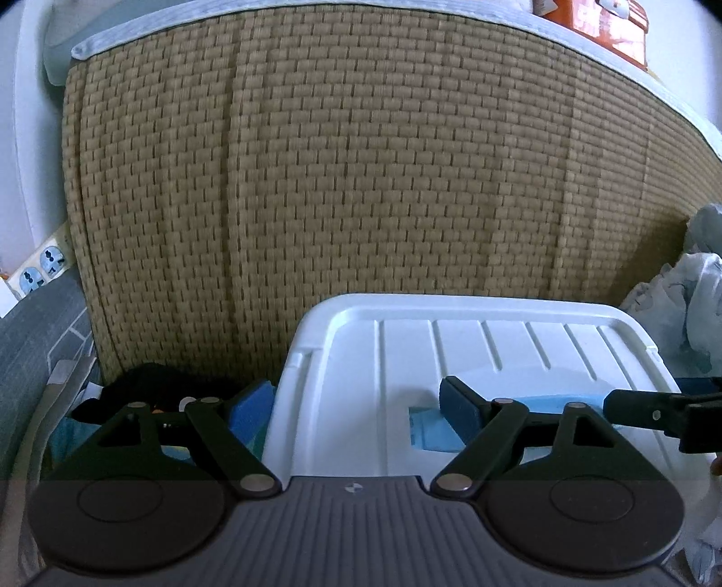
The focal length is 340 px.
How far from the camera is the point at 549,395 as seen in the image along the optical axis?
153 mm

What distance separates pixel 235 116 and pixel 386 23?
0.156 metres

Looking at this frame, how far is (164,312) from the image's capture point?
0.317 m

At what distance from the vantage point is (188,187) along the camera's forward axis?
0.870ft

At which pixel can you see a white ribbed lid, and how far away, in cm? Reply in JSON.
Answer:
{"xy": [474, 356], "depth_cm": 17.5}

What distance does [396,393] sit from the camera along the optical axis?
158 mm

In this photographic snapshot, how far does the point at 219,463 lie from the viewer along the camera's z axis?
0.064 m

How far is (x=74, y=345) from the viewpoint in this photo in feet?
0.831

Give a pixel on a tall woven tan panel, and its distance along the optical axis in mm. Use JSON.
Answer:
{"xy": [361, 180], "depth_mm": 283}

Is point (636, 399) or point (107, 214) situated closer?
point (636, 399)

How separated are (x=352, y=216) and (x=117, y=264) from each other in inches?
9.95

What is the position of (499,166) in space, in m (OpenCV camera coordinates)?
(0.137, -0.131, 0.286)

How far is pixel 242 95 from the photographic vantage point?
0.235m

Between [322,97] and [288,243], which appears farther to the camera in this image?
[288,243]

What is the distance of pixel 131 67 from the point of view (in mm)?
202

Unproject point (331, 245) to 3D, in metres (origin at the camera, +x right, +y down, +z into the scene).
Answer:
(-0.023, -0.052, 0.304)

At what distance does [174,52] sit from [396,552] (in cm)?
35.1

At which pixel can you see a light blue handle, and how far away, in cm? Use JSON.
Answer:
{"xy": [432, 428], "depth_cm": 14.3}

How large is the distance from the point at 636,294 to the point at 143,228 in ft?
1.848

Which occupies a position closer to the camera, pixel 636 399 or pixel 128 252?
pixel 636 399
